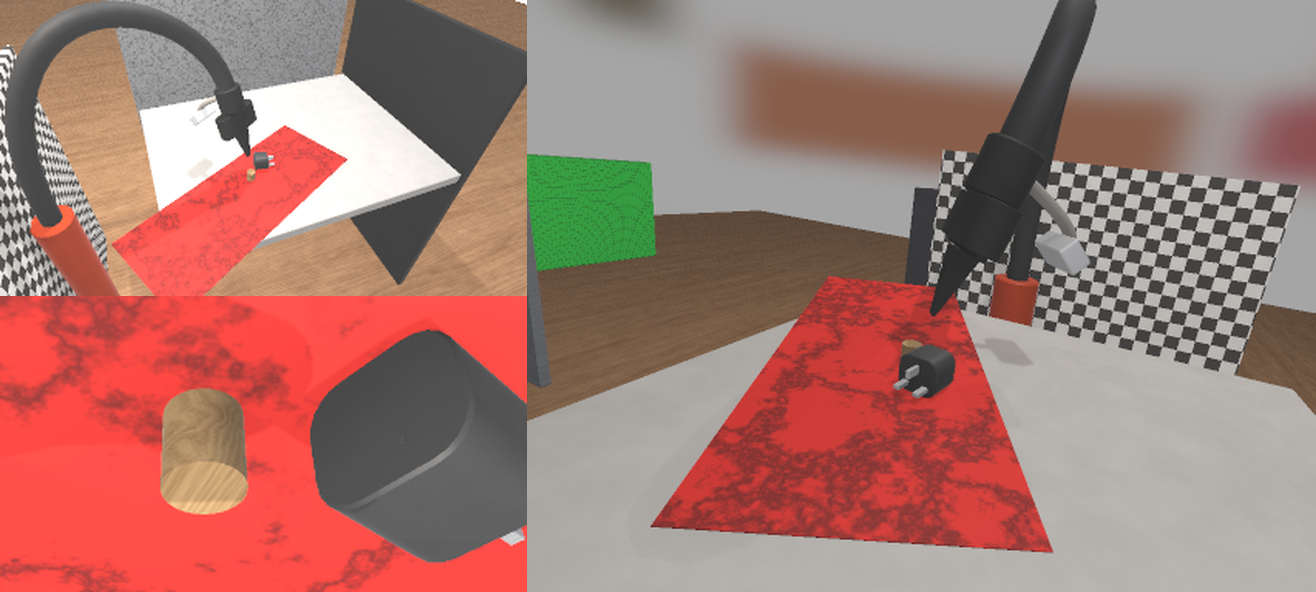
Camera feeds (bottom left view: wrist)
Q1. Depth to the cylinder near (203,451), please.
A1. approx. 17.1 cm

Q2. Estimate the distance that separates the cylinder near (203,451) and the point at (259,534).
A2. approx. 7.5 cm

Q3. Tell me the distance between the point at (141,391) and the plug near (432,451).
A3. approx. 7.6 cm

